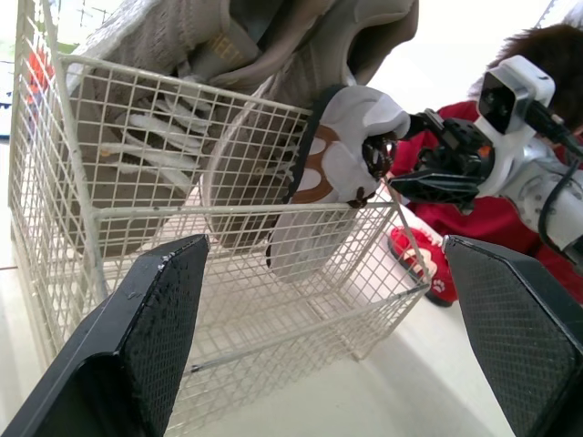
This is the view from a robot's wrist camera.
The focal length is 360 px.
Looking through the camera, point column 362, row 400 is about 314 millimetres away.
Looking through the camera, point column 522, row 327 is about 68 millimetres away.
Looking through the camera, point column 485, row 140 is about 298 millimetres away.
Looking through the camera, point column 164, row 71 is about 207 millimetres away.
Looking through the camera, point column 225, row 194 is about 309 millimetres away.
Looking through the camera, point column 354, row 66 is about 295 millimetres away.
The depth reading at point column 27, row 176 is 234 millimetres.
